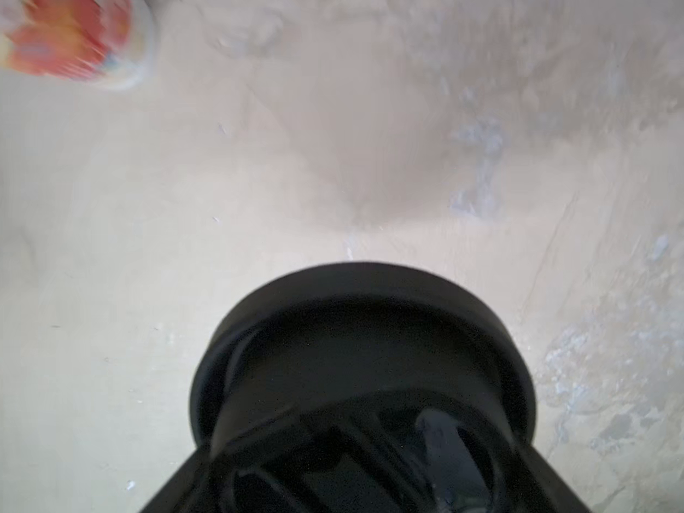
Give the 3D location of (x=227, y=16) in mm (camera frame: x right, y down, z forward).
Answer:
(-70, -139, 229)

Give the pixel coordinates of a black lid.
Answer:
[363, 373]

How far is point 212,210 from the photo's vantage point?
0.253 meters

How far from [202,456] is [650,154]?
268 millimetres

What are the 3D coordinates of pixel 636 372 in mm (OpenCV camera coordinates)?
(194, 71, 232)

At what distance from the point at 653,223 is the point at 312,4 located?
0.243m

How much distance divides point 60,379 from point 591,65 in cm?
41.3

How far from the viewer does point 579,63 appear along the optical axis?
0.205m

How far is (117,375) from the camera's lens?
0.286m

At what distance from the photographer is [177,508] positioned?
72 millimetres

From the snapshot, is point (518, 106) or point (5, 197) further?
point (5, 197)

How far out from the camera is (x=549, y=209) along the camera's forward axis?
0.222m

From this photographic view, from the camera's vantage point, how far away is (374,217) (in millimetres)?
239

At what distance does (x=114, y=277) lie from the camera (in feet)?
0.892

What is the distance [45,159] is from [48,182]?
1.4 centimetres

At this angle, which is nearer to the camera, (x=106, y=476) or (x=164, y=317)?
(x=164, y=317)

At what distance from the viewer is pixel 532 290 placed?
23.3cm

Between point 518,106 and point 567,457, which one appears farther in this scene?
point 567,457
